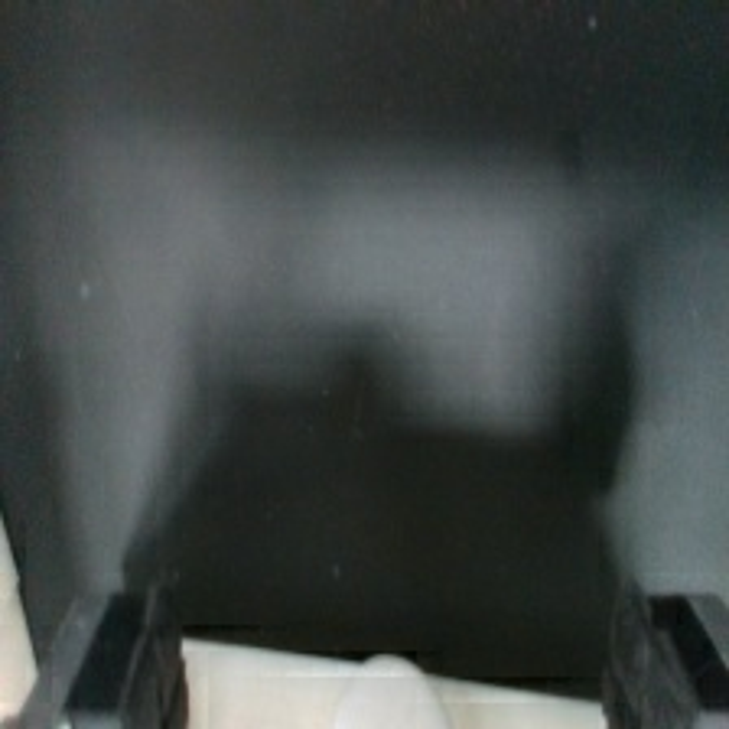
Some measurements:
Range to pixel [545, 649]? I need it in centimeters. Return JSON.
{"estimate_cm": 10.4}
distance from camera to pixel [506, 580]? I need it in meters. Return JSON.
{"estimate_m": 0.100}
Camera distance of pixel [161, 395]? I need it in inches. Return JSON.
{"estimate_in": 3.6}
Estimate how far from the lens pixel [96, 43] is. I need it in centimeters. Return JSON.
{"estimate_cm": 7.6}
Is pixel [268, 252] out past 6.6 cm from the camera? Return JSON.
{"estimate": true}
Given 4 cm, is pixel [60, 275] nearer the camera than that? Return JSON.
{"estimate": false}
